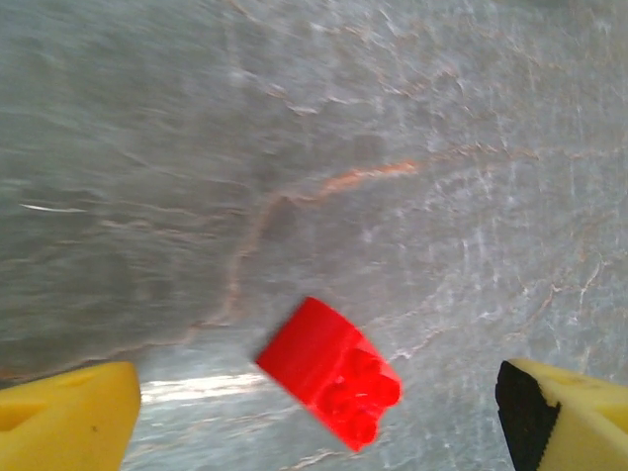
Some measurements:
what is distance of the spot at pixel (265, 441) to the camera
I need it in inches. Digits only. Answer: 5.5
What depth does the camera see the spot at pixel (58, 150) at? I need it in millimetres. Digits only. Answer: 100
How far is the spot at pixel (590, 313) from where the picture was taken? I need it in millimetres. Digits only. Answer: 294
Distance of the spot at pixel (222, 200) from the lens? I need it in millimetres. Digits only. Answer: 125
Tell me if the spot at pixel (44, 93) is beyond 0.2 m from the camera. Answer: nope
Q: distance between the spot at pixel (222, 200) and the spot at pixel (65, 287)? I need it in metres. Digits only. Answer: 0.050
